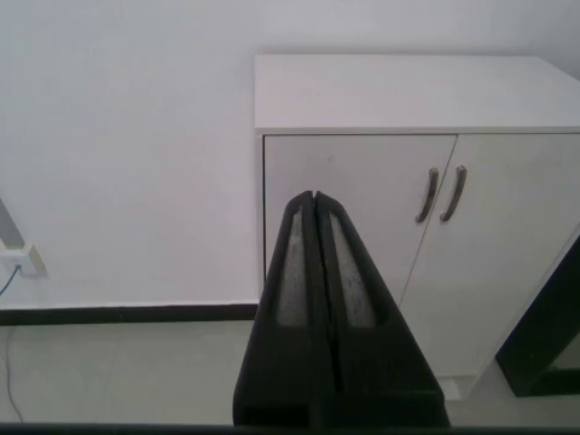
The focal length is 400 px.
(1) Please tell me the depth of the cabinet at pixel column 500, row 218 as seen from the camera. Round it. Spell it out.
Solution: fifty-seven centimetres
(2) Give me the direct distance from the spot at column 21, row 351 to the spot at column 486, row 61. Round it. Spell it out.
Solution: one hundred twenty-four centimetres
(3) As seen in the photo, which lies farther from the camera: the spot at column 178, row 161 or the spot at column 21, row 351?
Solution: the spot at column 21, row 351
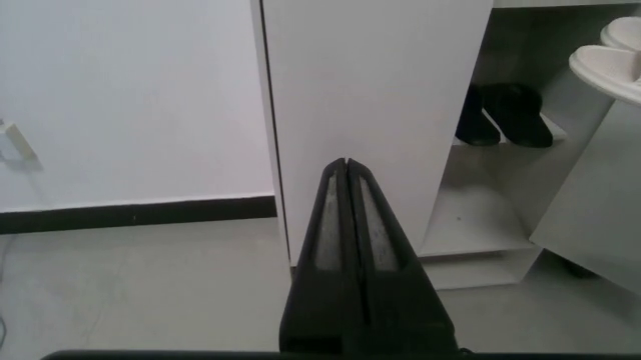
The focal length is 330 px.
(4) Please tell me the depth of the floor at pixel column 131, row 280 as seen from the camera. Round it. Spell it out.
Solution: seventy-one centimetres
(5) Give me the direct distance from the floor at pixel column 131, row 280 to the bare bottom board at pixel column 481, row 216. Round it. Spell it out.
Solution: seventy-five centimetres
(6) As seen in the photo, which lies farther from the camera: the spot at column 124, row 41 or the spot at column 137, row 138?
Solution: the spot at column 137, row 138
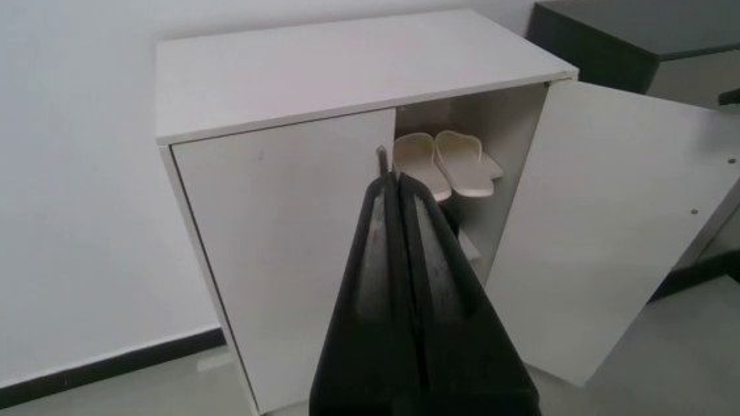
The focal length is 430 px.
(7) Please tell me the depth of the spot at column 24, row 166 as seen from the camera. Round it. Spell it out.
Solution: sixty-one centimetres
(8) Give me the direct distance from the spot at column 24, row 374 to the cabinet at pixel column 336, row 71. Round it. Spell it out.
Solution: ninety-two centimetres
(9) As seen in the photo, which lies farther from the camera: the cabinet at pixel column 336, row 71 or the spot at column 533, row 28?
Solution: the spot at column 533, row 28
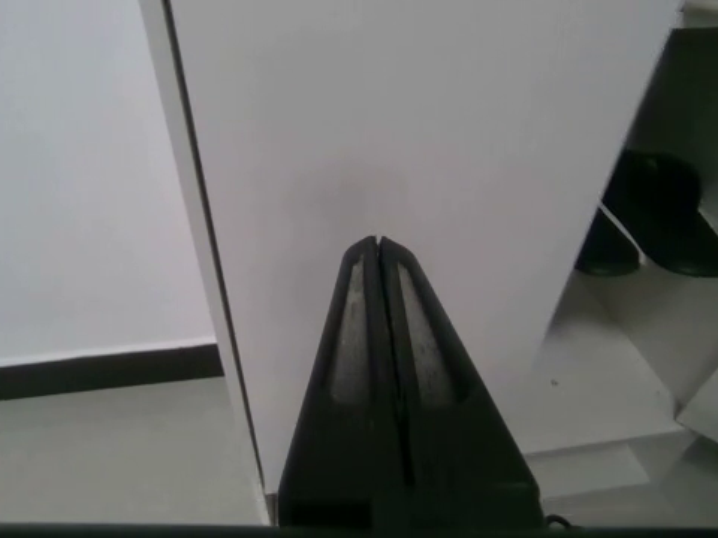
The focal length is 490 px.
(10) Please tell me the depth of the spot at column 323, row 76 as seen from the camera. Round it. Spell it out.
Solution: twenty-one centimetres
(11) Give me the direct distance from the closed door at pixel column 430, row 135 to the spot at column 323, row 76. Round it. Spell it out.
Solution: six centimetres
(12) As seen in the photo, which lies farther from the camera: the spot at column 33, row 289 or the closed door at pixel column 430, row 135?
Solution: the spot at column 33, row 289
